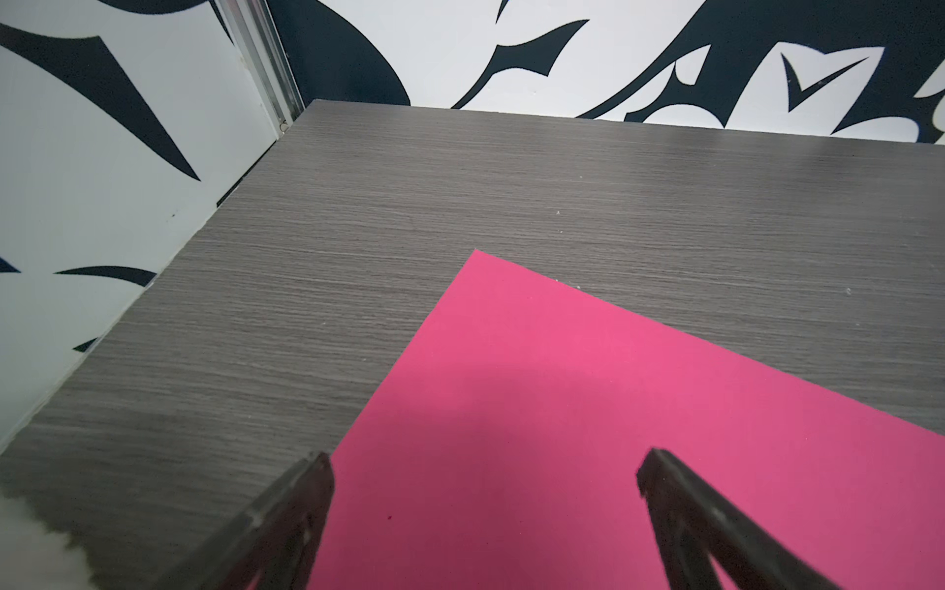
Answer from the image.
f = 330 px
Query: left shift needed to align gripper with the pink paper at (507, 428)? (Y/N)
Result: N
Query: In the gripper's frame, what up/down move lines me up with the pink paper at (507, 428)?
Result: 1.7 inches down.
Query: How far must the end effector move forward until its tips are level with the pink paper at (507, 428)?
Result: Approximately 2.0 inches.
